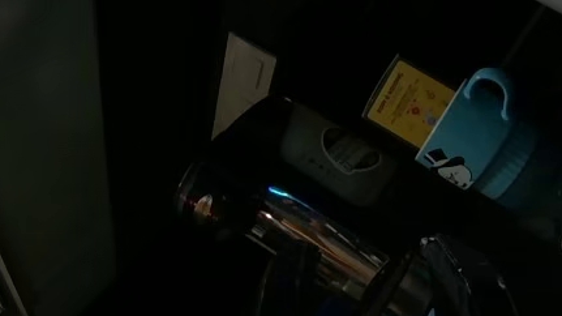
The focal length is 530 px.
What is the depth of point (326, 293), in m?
0.641
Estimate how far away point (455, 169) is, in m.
0.478
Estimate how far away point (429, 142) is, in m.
0.474
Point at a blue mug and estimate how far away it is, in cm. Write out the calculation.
Position in the image: (479, 146)
Edge pixels: (455, 184), (513, 94)
Apparent size = sqrt((513 - 455)^2 + (184 - 94)^2) = 107 px
True size ≈ 9.7 cm
Depth = focal length * true size / apparent size = 530 * 9.7 / 107 = 48.0 cm
